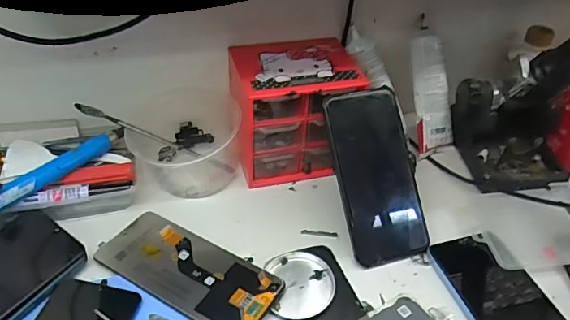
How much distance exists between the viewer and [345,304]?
1.331 feet

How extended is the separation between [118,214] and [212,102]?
0.166 metres

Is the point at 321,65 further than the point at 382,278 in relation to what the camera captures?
Yes

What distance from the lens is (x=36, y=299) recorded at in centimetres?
37.9

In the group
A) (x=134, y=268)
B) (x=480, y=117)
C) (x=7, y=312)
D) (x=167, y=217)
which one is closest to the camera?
(x=7, y=312)

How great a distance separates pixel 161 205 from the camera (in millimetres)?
481

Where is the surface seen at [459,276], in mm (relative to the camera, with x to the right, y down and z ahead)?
(243, 163, 653)

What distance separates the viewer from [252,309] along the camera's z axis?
38.4 centimetres

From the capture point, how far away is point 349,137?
44.5 centimetres

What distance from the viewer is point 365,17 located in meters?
0.539

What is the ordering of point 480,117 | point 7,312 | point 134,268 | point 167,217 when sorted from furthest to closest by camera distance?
point 480,117
point 167,217
point 134,268
point 7,312

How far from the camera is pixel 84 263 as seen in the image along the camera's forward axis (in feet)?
1.371

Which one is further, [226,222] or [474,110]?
[474,110]

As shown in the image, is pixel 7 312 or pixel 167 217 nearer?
pixel 7 312

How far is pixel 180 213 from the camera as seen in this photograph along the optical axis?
1.570 feet

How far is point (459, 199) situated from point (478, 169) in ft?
0.214

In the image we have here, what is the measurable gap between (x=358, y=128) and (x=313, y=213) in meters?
0.104

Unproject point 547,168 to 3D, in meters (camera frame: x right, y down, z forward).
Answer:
(0.307, 0.010, 0.547)

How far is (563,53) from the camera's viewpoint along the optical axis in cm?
44.7

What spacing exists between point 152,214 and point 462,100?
36.5 cm

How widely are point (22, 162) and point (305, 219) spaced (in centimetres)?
30.1

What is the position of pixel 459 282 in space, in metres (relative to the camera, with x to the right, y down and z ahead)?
(0.243, 0.170, 0.652)

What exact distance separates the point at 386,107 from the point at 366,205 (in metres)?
0.101
